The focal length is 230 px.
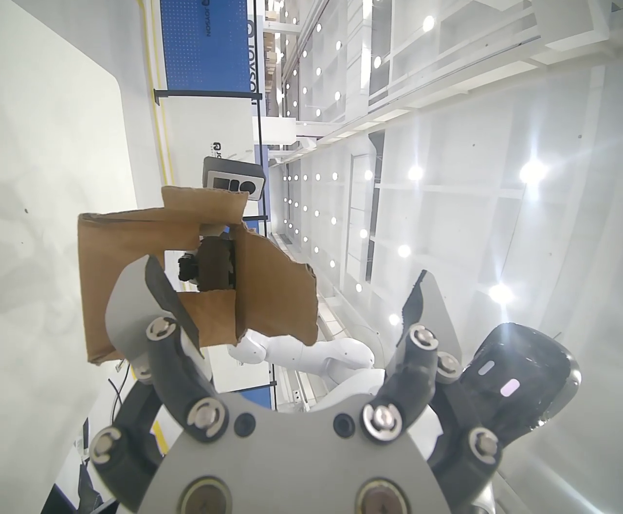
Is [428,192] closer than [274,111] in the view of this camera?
Yes

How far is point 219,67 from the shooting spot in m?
2.466

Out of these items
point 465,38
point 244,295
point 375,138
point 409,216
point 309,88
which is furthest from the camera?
point 309,88

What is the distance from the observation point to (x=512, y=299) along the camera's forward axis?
3.543m

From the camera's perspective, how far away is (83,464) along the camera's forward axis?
2.011ft

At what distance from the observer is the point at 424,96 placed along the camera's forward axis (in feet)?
12.825

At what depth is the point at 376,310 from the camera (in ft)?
19.774

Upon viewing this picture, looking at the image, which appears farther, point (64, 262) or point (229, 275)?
point (64, 262)

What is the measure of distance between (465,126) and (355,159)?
112.11 inches

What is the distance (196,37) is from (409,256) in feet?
16.365

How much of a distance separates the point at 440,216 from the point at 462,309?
177.2 cm

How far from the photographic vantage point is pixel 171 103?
8.191ft

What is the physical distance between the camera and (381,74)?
199.19 inches

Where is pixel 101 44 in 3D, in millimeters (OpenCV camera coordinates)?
(-1317, -1462, 1386)

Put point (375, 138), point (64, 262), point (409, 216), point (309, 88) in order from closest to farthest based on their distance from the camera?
point (64, 262) → point (409, 216) → point (375, 138) → point (309, 88)

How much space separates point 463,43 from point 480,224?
2.888m

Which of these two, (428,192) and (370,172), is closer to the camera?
(428,192)

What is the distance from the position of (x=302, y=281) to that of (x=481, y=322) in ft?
16.563

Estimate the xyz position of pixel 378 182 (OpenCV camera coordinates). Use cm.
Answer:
(200.6, -194.7, 573.3)

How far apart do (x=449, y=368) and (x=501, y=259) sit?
4.812 metres

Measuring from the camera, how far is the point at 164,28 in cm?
223.0

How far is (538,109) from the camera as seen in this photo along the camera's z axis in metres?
2.978

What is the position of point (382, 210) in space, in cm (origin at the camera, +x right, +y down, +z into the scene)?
(205.3, -122.9, 561.4)
